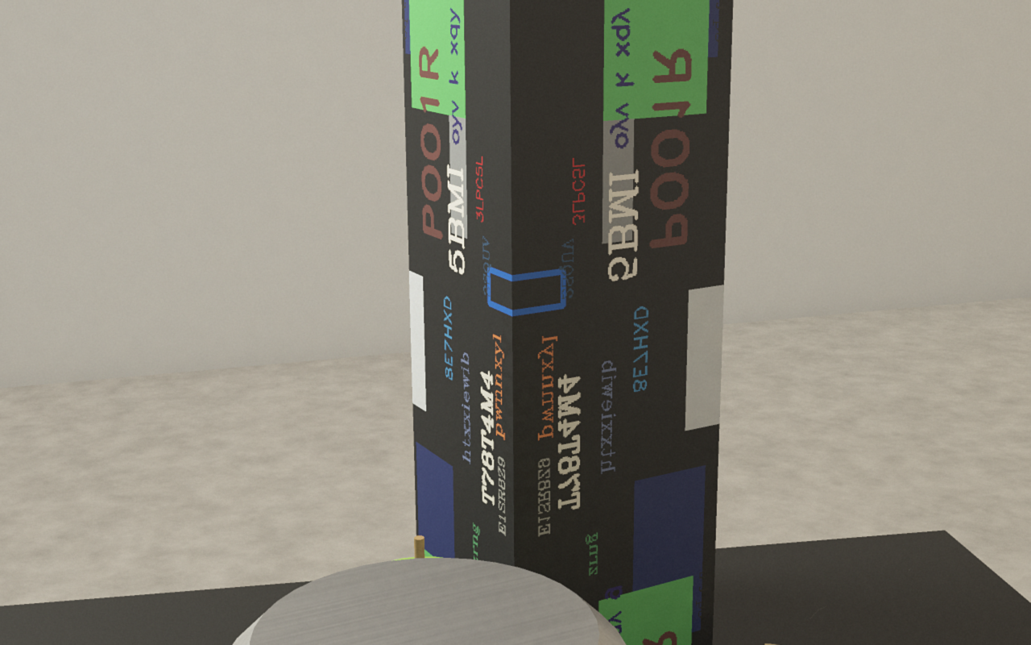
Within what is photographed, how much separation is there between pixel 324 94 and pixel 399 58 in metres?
0.184

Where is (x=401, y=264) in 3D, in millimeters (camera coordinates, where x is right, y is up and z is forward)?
(-258, 130, 3140)

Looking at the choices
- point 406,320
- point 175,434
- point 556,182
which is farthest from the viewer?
point 406,320

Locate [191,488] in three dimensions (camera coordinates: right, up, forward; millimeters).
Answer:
(-558, -286, 2385)

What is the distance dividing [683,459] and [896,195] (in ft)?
10.488

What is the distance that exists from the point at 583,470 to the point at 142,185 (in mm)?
2675

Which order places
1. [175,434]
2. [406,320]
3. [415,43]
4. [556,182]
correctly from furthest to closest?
[406,320]
[175,434]
[415,43]
[556,182]

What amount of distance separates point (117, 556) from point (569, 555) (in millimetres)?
1842

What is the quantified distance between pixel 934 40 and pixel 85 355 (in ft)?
6.998

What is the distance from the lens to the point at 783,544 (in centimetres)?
53.0

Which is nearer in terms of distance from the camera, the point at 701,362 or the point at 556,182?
the point at 556,182

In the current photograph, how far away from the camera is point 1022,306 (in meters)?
3.563

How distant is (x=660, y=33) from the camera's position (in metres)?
0.385

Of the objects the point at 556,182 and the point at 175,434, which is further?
the point at 175,434

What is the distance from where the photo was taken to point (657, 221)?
0.399m

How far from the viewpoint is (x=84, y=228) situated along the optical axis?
292.0 cm

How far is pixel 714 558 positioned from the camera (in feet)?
1.438

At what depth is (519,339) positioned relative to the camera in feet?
1.261

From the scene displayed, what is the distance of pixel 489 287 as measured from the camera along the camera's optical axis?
391mm

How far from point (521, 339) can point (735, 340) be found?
9.624 feet

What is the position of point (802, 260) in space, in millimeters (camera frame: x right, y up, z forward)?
(712, 153, 3437)

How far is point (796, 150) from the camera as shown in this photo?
3.357 m
